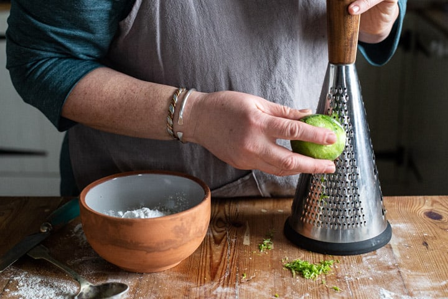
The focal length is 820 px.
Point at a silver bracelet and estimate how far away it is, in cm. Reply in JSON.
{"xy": [182, 113], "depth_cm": 89.7}
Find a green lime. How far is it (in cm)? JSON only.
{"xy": [321, 148], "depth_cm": 84.8}
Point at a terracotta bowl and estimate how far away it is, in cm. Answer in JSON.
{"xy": [145, 232], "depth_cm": 83.1}
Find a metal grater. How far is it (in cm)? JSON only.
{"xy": [346, 189], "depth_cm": 89.7}
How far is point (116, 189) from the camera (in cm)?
94.3
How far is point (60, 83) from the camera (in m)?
0.93
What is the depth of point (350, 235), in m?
0.90
